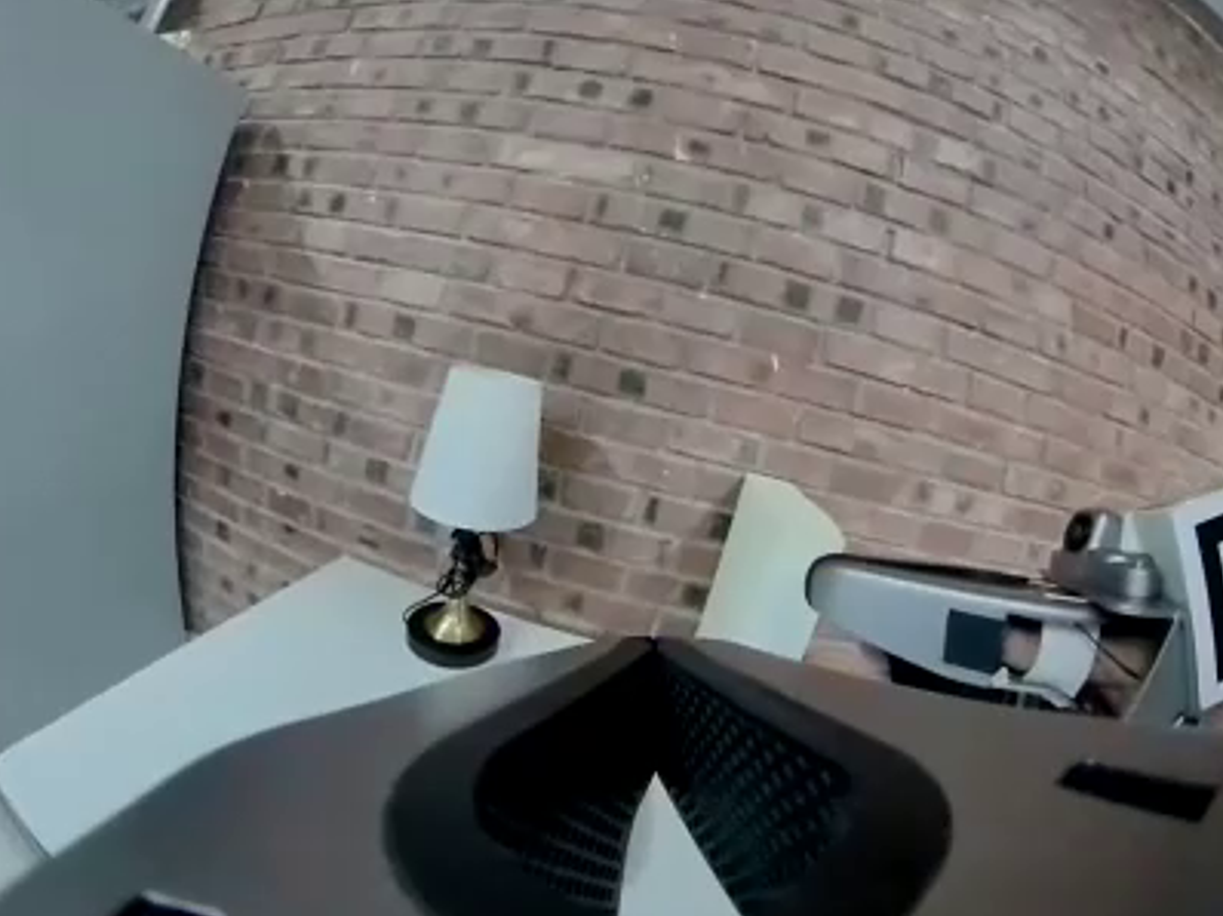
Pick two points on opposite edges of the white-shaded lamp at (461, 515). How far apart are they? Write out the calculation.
True span ~ 13.5 cm
Edge pixels: (411, 506), (523, 528)
Span in pixels = sqrt((523 - 411)**2 + (528 - 506)**2) = 114 px
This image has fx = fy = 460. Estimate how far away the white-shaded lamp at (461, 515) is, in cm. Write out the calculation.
Depth = focal length * true span / span in pixels = 460 * 13.5 / 114 = 54.5 cm
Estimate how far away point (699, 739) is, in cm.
8.2
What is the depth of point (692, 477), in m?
0.675
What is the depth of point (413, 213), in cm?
65.5
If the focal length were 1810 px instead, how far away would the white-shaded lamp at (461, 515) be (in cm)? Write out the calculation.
Depth = focal length * true span / span in pixels = 1810 * 13.5 / 114 = 214.3 cm
